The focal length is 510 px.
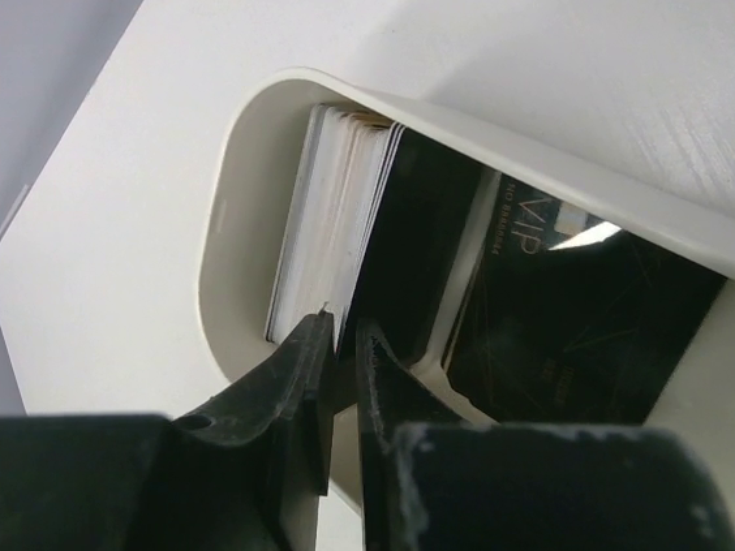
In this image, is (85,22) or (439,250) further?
(85,22)

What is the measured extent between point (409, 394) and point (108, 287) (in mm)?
356

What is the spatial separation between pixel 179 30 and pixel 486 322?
23.9 cm

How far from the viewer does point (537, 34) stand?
0.546 feet

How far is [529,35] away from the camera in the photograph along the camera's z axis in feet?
0.550

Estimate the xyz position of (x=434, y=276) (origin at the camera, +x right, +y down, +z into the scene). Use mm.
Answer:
(22, 0, 166)

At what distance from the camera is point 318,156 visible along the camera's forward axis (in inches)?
5.52

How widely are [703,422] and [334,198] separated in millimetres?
126

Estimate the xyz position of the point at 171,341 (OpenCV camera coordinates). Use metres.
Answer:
(-0.130, 0.044, 0.335)

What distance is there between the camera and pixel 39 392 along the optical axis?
20.08 inches

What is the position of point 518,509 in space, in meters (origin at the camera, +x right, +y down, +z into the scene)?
(0.009, 0.014, 0.031)

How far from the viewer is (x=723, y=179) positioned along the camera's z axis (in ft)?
0.464

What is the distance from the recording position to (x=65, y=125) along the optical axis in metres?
0.387

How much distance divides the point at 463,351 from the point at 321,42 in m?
0.146

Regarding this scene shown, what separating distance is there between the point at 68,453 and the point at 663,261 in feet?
0.487

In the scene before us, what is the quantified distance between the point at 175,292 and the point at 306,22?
0.608 feet

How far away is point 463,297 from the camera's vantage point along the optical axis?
0.576 ft

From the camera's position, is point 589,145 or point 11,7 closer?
point 589,145

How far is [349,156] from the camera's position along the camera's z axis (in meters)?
0.137

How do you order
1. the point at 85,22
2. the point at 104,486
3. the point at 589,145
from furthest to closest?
the point at 85,22 > the point at 589,145 > the point at 104,486

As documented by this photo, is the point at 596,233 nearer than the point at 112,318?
Yes

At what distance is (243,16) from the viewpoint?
249 millimetres

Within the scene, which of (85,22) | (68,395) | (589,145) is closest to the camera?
(589,145)
